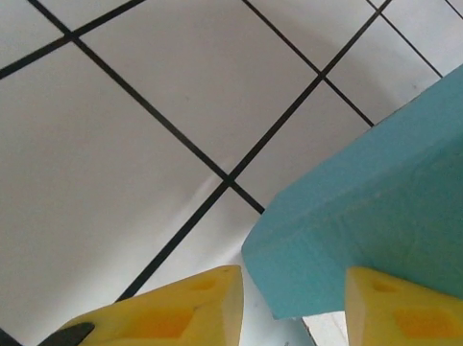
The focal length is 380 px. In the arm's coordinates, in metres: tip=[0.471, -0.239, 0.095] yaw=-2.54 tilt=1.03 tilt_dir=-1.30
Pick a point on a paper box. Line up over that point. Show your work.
Paper box: at (444, 203)
Where the gripper would land: (201, 310)
Offset right in the picture ≈ 0.008 m
Offset up in the picture ≈ 0.009 m
Picture right, in the arm's axes = (cos(yaw), sin(yaw)) = (cos(-2.54), sin(-2.54)) = (-0.824, -0.566)
Picture up, in the arm's axes = (-sin(yaw), cos(yaw)) = (0.566, -0.824)
Move = offset right × picture right + offset up × picture up = 0.008 × (-0.824, -0.566) + 0.009 × (0.566, -0.824) = (-0.001, -0.012) m
Goal = tip + move = (0.471, -0.239) + (-0.001, -0.012) = (0.470, -0.251) m
Distance to move = √((-0.001)² + (-0.012)²) = 0.012 m
Already lined up (within 0.02 m)? 0.012 < 0.02, so yes
